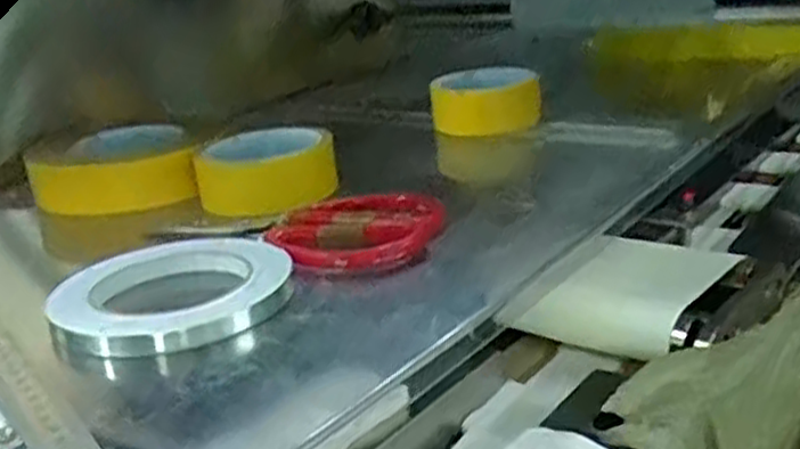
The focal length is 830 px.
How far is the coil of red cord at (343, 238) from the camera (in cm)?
47.3
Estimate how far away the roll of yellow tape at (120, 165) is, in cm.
60.3
